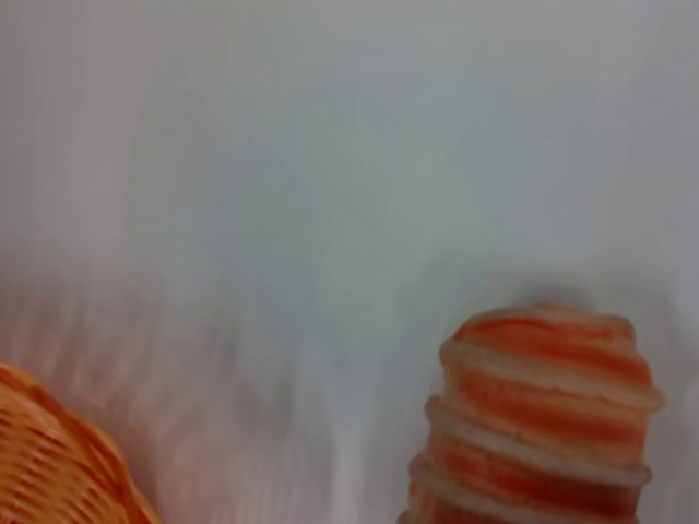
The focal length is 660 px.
range to the spot at (x=226, y=354): 0.231 m.
the spot at (x=510, y=147) camera range: 0.220 m.
the spot at (x=555, y=281) distance from viewpoint: 0.214 m.
the spot at (x=264, y=166) distance to camera: 0.235 m.
farthest of the spot at (x=188, y=242) and the spot at (x=537, y=451): The spot at (x=188, y=242).
the spot at (x=264, y=166) distance from the spot at (x=188, y=242): 0.039 m.
